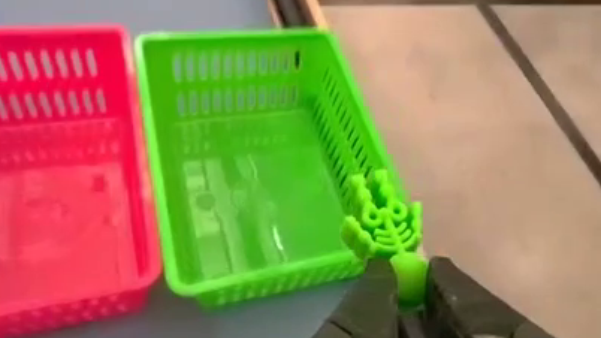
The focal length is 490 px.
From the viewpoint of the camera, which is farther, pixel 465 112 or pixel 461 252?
pixel 465 112

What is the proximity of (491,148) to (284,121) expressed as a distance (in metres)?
1.342

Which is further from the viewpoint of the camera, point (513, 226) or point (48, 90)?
point (513, 226)

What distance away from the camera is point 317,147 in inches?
12.37

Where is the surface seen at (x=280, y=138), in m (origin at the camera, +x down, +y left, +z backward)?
(-0.019, 0.012, -0.316)

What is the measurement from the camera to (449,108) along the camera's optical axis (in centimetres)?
160.2

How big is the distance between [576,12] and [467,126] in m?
1.053

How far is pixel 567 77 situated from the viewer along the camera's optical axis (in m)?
1.805

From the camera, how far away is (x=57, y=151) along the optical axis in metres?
0.290

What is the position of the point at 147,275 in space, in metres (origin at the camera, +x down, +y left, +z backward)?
(0.042, 0.059, -0.195)

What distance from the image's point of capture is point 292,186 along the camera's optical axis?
295 mm

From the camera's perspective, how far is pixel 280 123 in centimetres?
32.3

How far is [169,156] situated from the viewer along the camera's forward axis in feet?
0.964

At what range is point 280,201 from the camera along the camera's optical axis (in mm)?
287

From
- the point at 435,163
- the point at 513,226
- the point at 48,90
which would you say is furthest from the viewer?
the point at 435,163

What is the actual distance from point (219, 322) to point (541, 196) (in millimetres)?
1408

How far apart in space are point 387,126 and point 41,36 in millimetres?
1312
